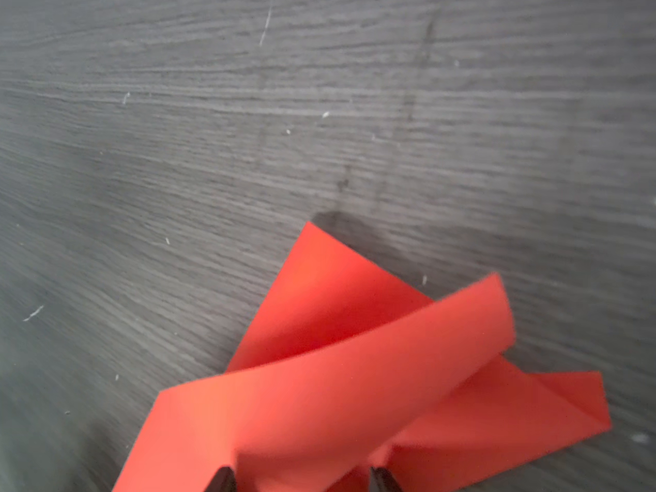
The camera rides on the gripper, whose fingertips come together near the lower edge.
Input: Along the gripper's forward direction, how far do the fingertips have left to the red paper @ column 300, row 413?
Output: 6 millimetres
